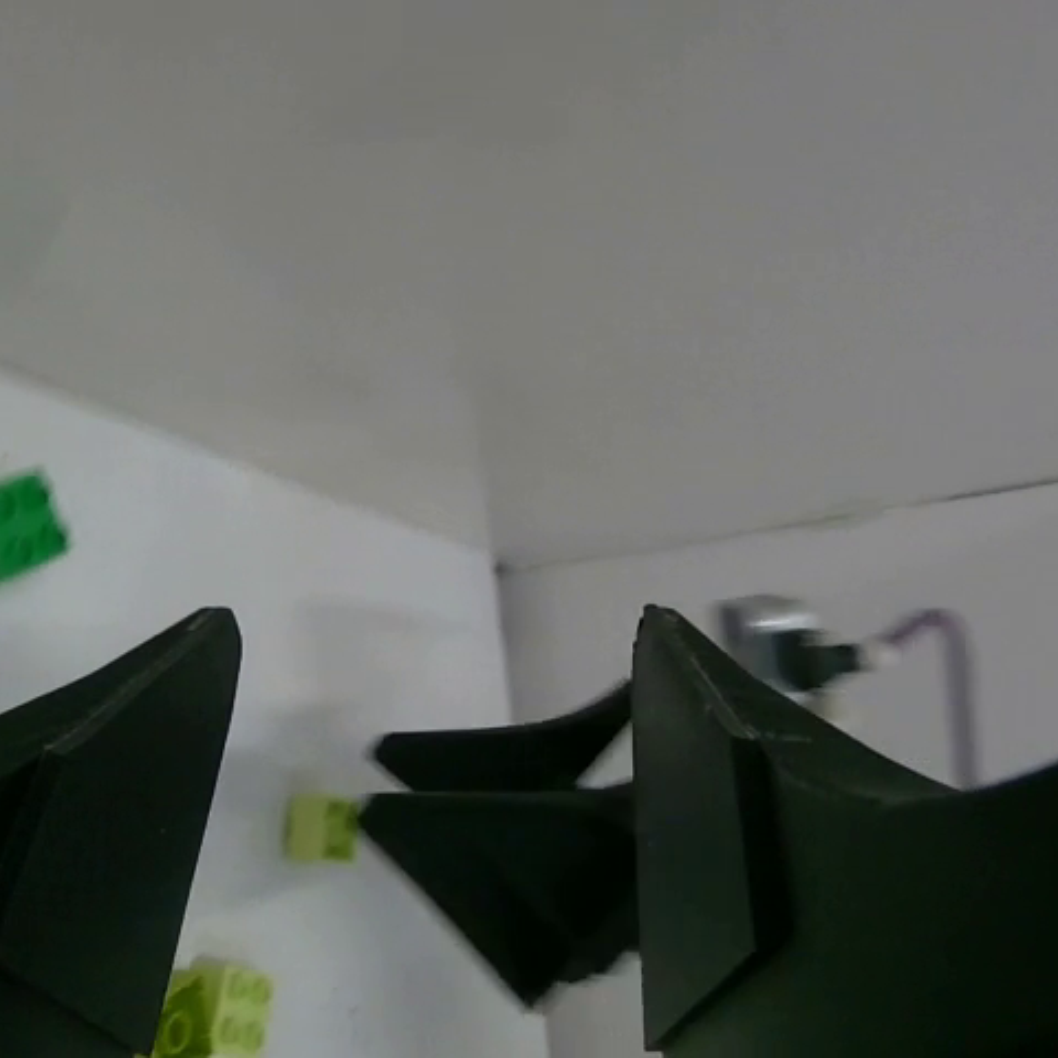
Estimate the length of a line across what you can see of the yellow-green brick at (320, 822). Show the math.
Physical span ~ 3.1 cm
Edges: (320, 794), (320, 860)
Apparent span = 860 - 794 = 66 px
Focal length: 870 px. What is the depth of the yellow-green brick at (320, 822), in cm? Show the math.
Distance = focal length * physical span / apparent span = 870 * 3.1 / 66 = 40.9 cm
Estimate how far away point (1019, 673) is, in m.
0.661
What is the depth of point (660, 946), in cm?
10.9
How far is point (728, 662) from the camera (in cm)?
11.8
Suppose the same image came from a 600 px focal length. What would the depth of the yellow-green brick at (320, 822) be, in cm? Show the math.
Distance = focal length * physical span / apparent span = 600 * 3.1 / 66 = 28.2 cm
